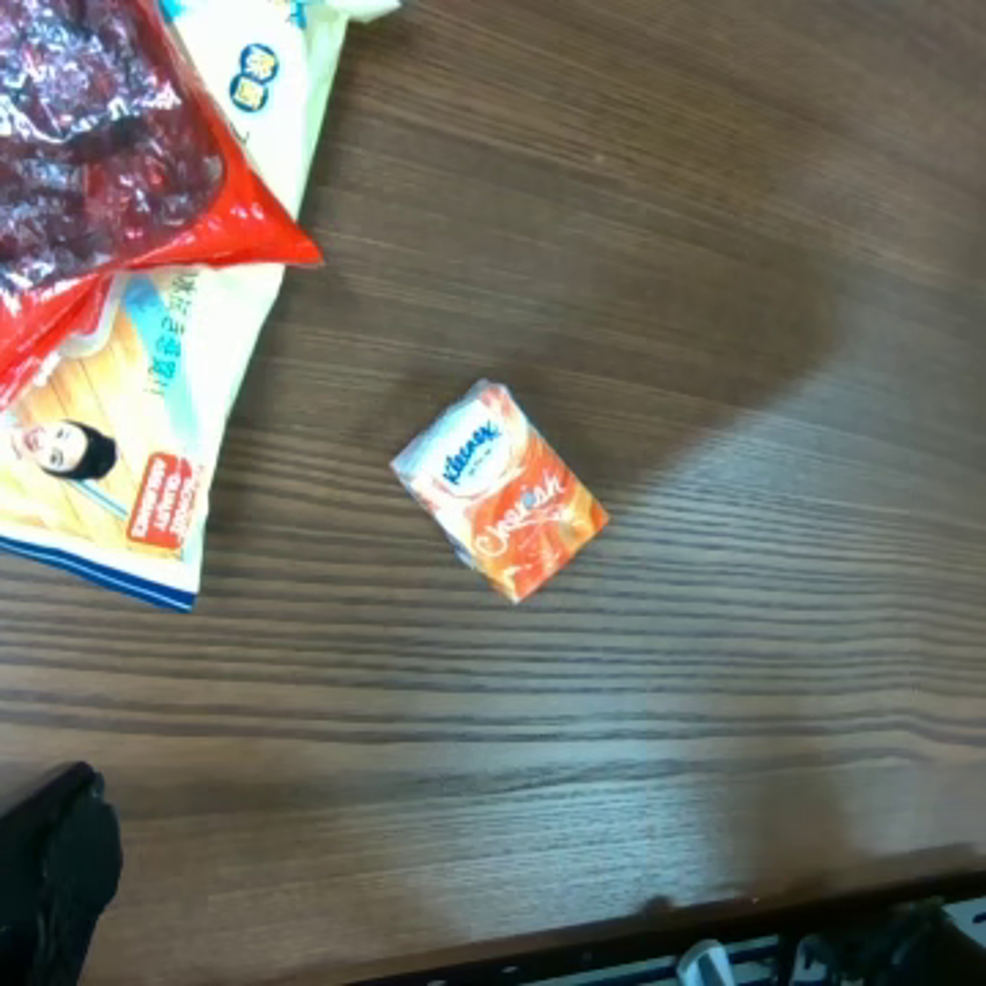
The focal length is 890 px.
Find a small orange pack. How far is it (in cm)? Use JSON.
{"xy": [483, 469], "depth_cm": 32.8}
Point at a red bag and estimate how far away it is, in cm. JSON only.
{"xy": [6, 121], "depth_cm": 22.2}
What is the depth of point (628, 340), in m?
0.380
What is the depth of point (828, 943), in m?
0.472
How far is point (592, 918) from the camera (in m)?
0.429
